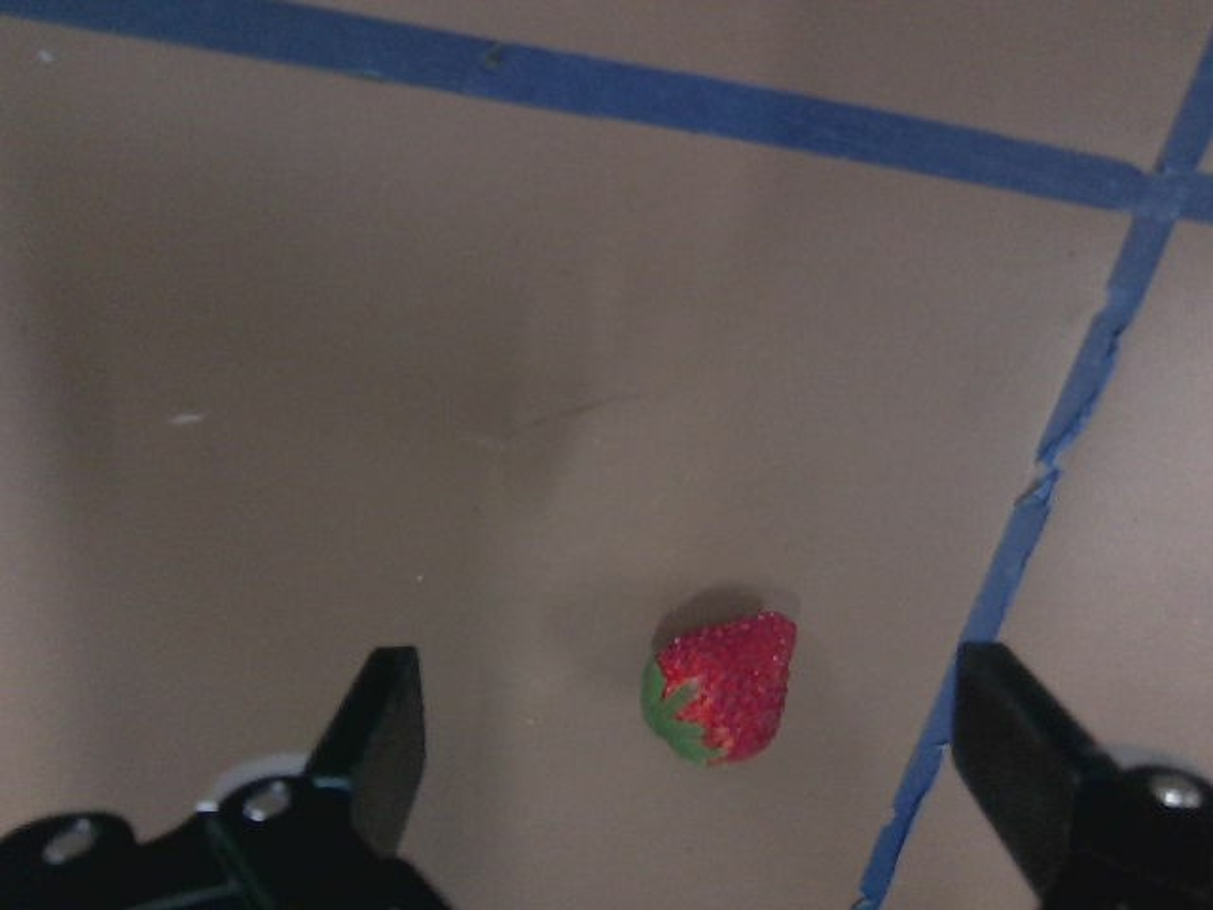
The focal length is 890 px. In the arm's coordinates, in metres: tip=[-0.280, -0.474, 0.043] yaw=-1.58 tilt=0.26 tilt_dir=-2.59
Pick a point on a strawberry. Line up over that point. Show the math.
Strawberry: pixel (717, 681)
Spot straight below the gripper: (648, 544)
Gap right in the picture ≈ 0.011 m
Gap up in the picture ≈ -0.022 m
Picture right, in the arm's axes = (cos(yaw), sin(yaw)) = (cos(-1.58), sin(-1.58)) = (-0.009, -1.000)
Picture up, in the arm's axes = (-sin(yaw), cos(yaw)) = (1.000, -0.009)
Move = gap right × picture right + gap up × picture up = 0.011 × (-0.009, -1.000) + (-0.022) × (1.000, -0.009) = (-0.022, -0.011) m
Goal = tip + move = (-0.280, -0.474) + (-0.022, -0.011) = (-0.302, -0.485) m
Distance to move = √((-0.022)² + (-0.011)²) = 0.025 m
Lined up already (within 0.02 m)? 0.025 ≥ 0.02, so no
